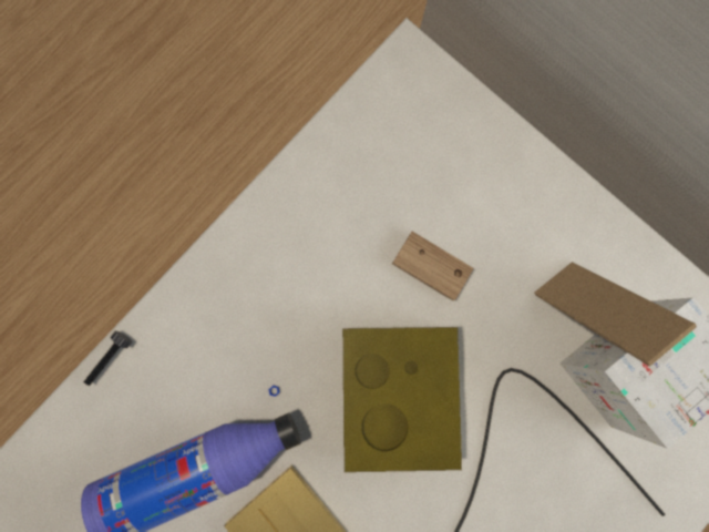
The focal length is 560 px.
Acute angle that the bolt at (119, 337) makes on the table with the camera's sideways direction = 53°
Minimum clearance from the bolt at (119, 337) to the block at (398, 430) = 20 centimeters
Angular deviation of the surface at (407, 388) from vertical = 90°
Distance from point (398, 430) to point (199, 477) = 17 centimeters
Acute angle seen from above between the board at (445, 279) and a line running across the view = 31°
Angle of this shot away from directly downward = 6°
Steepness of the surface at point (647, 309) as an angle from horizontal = 56°
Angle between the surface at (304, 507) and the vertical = 90°
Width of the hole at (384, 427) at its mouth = 4 centimeters
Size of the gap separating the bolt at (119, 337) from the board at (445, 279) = 26 centimeters
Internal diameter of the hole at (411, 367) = 1 centimeter
